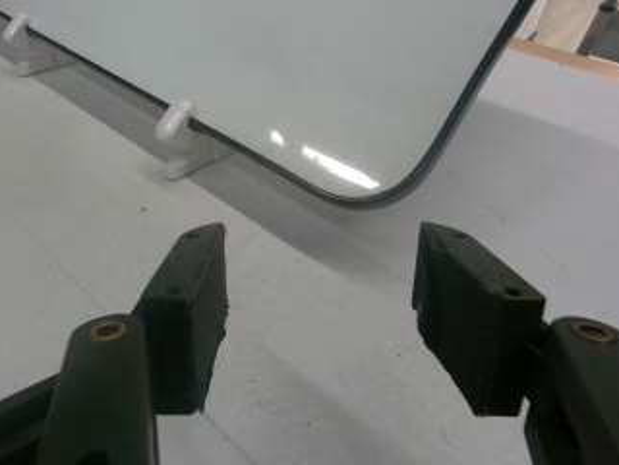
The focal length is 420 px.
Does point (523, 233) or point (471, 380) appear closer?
point (471, 380)

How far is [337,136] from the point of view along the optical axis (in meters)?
0.17

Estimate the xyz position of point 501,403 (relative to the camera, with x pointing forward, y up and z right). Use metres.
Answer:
(0.077, -0.031, 0.034)

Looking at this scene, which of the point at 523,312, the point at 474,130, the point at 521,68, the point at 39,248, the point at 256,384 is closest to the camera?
the point at 523,312

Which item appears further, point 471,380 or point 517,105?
point 517,105

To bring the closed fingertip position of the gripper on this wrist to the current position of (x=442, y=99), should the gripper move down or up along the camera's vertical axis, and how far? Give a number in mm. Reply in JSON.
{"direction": "up", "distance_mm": 57}

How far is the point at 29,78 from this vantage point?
280mm

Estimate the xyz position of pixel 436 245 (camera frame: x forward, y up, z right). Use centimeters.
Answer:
(9.2, -0.3, 2.7)

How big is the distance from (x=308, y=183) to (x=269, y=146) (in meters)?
0.03

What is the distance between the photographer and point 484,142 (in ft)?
0.87

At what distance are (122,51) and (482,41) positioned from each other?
18.3 cm

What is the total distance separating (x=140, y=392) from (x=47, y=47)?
317 millimetres

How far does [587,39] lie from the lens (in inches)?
56.83

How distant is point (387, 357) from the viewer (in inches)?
6.17

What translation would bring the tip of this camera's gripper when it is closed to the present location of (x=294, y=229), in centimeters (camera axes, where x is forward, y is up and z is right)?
(8.6, 0.8, -0.9)

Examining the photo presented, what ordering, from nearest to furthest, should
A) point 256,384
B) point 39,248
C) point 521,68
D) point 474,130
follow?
point 256,384 < point 39,248 < point 474,130 < point 521,68

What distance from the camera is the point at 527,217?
218 millimetres

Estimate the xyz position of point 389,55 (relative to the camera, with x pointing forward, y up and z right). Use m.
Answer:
(0.172, 0.072, 0.032)

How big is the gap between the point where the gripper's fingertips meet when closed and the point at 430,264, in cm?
3.1

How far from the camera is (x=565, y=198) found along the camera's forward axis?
23.2cm

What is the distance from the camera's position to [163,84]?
0.21m

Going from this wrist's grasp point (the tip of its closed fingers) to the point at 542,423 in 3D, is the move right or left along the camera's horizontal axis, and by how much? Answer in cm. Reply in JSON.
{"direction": "right", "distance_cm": 3.5}

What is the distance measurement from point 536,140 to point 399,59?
0.484ft

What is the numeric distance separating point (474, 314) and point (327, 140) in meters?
0.11

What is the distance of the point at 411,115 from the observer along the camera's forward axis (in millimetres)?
165

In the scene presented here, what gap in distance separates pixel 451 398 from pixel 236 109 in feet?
0.48

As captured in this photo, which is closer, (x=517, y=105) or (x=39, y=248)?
(x=39, y=248)
